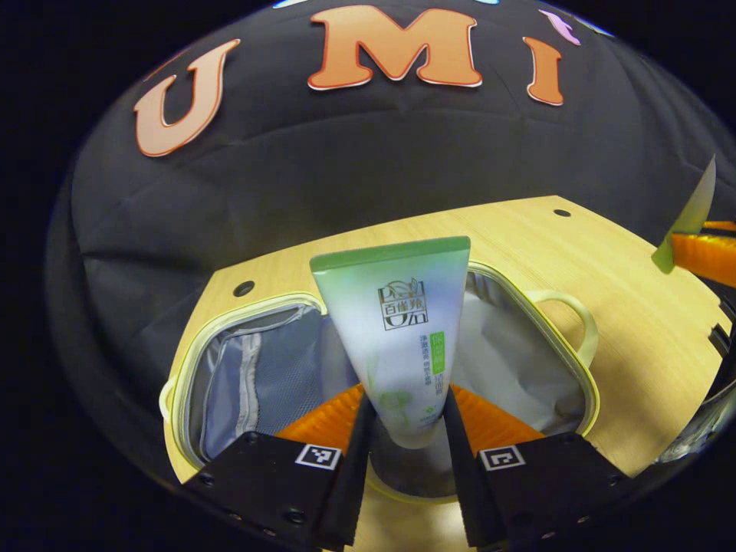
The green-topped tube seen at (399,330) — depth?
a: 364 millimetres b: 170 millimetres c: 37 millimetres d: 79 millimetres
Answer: d
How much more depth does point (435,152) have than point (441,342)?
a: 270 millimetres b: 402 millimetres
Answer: b
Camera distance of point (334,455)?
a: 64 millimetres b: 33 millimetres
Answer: a
